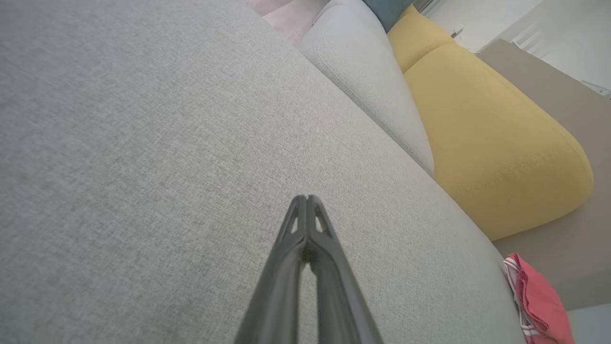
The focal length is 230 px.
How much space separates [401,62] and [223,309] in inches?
74.03

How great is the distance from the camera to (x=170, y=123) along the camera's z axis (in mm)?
159

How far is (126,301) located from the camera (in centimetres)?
10.9

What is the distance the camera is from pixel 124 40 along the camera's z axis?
0.169 meters

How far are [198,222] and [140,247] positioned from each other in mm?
32

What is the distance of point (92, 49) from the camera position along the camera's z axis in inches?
5.92

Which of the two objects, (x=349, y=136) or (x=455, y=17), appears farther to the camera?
(x=455, y=17)

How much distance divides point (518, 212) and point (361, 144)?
69.9 centimetres

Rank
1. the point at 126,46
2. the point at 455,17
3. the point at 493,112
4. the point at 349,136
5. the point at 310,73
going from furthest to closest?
the point at 455,17 > the point at 493,112 > the point at 310,73 > the point at 349,136 > the point at 126,46

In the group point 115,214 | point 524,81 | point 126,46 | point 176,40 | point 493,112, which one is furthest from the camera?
point 524,81

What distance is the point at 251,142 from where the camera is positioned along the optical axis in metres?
0.196

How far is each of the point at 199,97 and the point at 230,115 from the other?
2.7 cm

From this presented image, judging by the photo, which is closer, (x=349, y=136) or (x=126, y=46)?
(x=126, y=46)

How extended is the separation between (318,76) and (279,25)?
138.0cm

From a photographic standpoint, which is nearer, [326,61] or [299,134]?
[299,134]

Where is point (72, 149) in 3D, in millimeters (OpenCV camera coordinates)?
(-123, -18, 118)

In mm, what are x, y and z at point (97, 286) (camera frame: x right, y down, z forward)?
(-97, 49, 104)

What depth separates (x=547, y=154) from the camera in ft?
1.927

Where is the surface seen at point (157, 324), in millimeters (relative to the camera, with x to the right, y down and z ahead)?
(-74, 71, 113)

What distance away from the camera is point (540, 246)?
2.319 ft

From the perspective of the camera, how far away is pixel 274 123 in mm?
227

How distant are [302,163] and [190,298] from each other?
14.1 cm

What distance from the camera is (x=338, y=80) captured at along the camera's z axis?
581 mm
